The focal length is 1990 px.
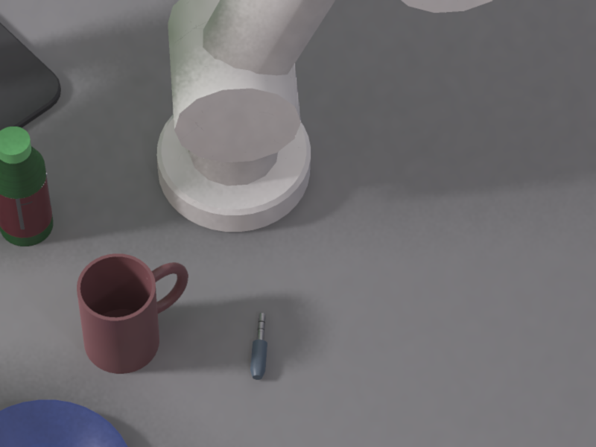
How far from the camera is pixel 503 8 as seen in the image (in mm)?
1966

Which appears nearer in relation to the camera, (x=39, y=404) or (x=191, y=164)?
(x=39, y=404)

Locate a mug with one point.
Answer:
(120,297)

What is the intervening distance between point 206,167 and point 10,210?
0.586 ft

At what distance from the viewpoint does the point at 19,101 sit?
187.8cm

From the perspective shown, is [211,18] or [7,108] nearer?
[211,18]

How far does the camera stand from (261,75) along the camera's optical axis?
166.5 centimetres

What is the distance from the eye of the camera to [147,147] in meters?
1.864

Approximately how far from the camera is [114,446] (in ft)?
5.497

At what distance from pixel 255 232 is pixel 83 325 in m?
0.201

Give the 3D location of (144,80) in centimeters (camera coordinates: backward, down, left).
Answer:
(-190.7, -13.6, 14.7)

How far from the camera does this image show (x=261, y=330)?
1.748m

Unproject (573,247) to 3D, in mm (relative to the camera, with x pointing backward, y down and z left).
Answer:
(-1814, 22, -250)

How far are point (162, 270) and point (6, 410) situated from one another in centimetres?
17.7

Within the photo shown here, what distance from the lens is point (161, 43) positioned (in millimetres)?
1933

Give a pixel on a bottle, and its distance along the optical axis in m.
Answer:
[23, 191], 1.728 m

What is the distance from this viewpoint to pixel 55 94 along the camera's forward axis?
6.180 feet

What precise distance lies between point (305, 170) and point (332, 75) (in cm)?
14.1
